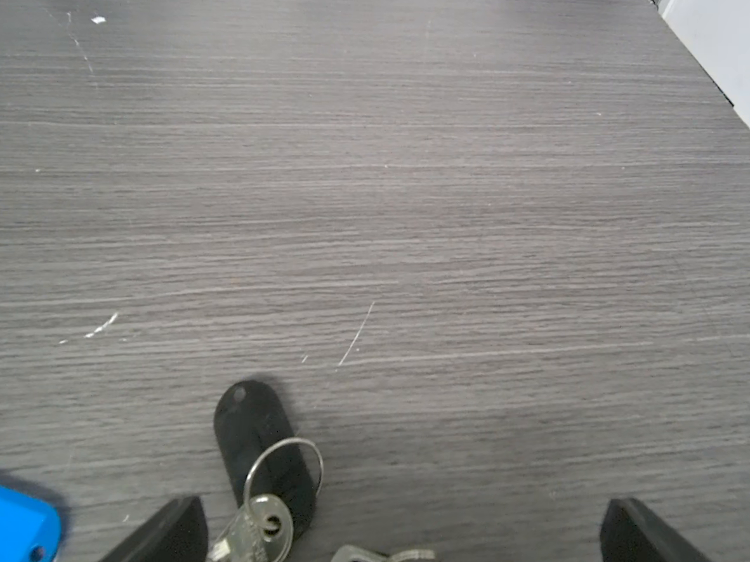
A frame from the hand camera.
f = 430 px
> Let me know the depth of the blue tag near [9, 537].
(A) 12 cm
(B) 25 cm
A
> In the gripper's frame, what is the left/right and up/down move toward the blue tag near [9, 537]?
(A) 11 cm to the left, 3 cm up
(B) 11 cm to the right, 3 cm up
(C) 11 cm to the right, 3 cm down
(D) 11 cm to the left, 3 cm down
D
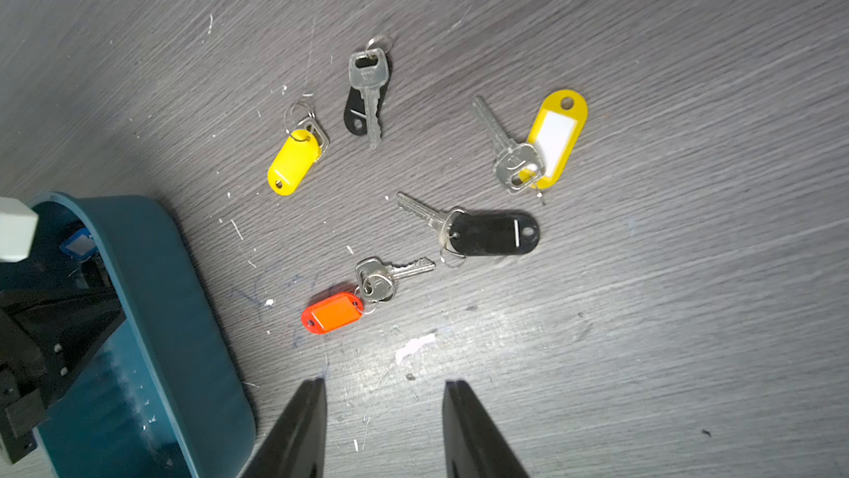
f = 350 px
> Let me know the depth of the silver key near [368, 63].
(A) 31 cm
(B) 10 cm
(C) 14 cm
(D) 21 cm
D
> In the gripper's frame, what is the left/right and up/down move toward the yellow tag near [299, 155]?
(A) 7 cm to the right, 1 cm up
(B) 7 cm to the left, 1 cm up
B
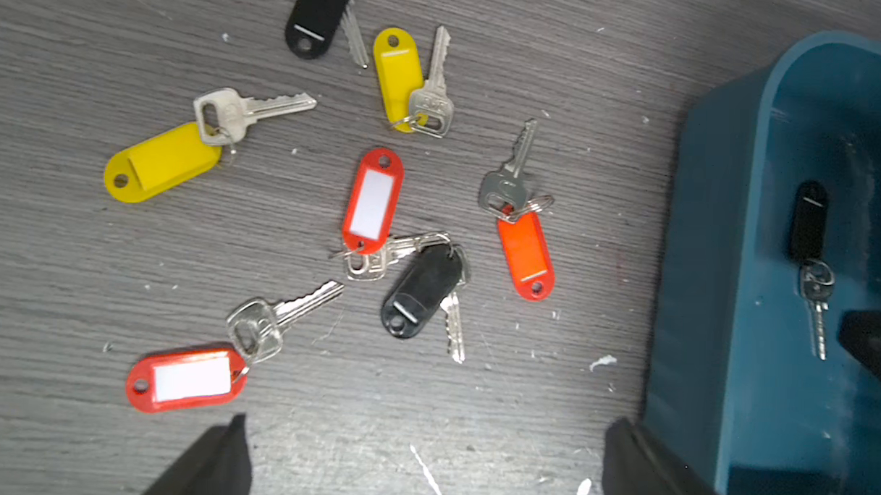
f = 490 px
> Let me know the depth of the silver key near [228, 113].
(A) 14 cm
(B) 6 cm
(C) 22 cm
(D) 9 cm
C
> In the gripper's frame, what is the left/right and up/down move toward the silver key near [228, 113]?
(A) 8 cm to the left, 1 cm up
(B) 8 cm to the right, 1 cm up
A
